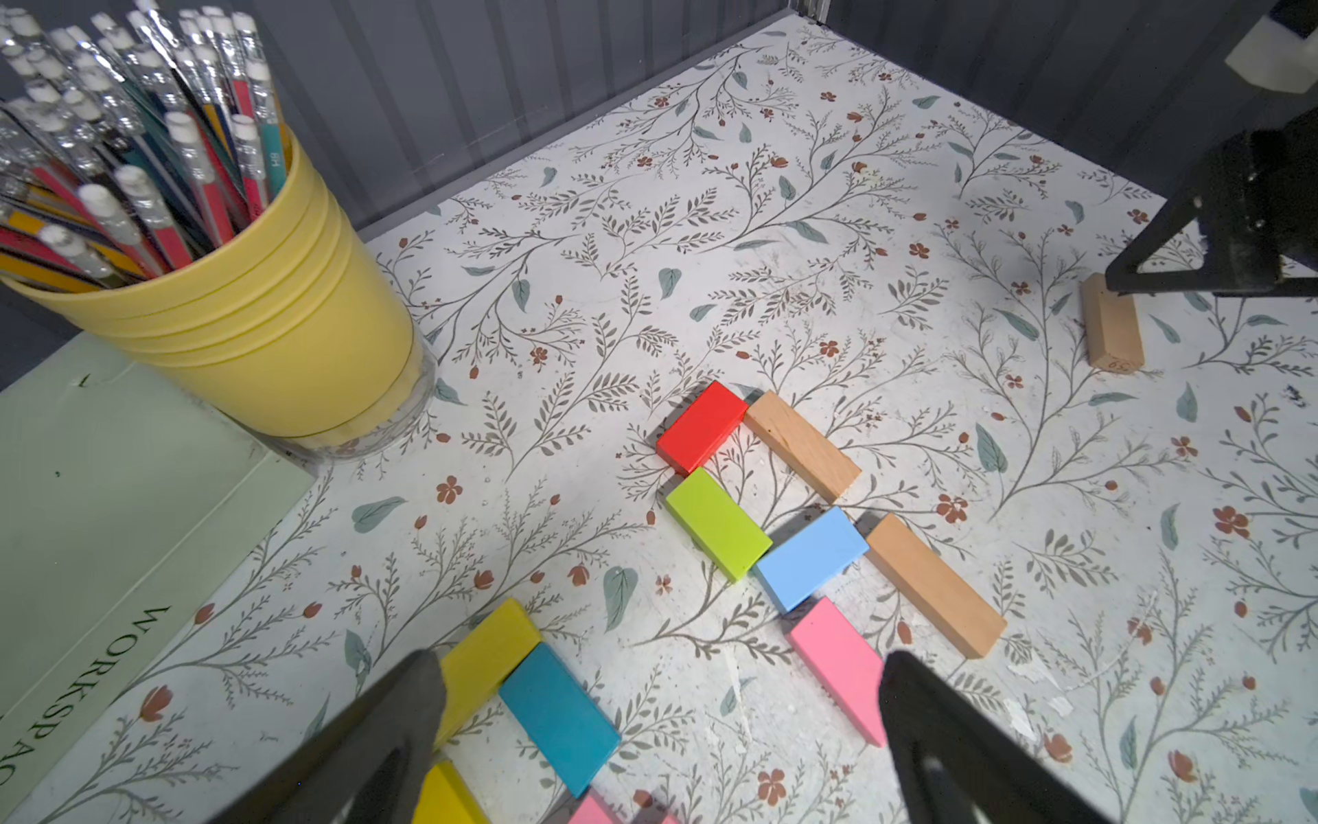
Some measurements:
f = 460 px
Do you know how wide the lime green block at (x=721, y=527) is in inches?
Approximately 1.3 inches.
